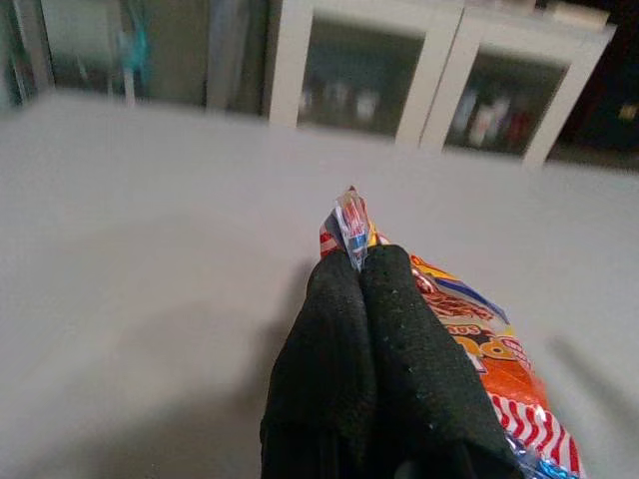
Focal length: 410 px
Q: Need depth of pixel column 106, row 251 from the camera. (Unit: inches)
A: About 9.8 inches from the camera.
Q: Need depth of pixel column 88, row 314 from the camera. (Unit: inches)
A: About 8.2 inches from the camera.
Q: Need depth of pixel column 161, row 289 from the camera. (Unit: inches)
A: About 9.1 inches from the camera.
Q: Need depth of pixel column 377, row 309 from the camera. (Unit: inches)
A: About 2.8 inches from the camera.
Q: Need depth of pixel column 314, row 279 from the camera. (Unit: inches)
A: About 3.4 inches from the camera.
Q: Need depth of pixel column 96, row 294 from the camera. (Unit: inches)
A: About 8.6 inches from the camera.
